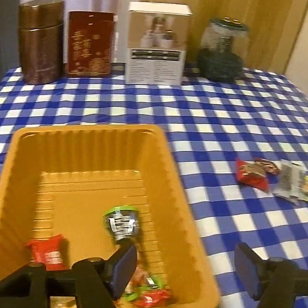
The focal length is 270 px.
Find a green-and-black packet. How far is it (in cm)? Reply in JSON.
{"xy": [122, 222], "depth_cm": 31.1}
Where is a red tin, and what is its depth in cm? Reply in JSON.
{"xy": [90, 44], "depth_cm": 52.8}
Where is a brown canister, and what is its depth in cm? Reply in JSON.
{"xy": [41, 46], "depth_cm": 48.1}
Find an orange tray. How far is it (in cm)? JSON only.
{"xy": [13, 177], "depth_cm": 27.5}
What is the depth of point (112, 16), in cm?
49.1
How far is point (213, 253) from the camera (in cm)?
32.7
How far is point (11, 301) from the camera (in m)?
0.061
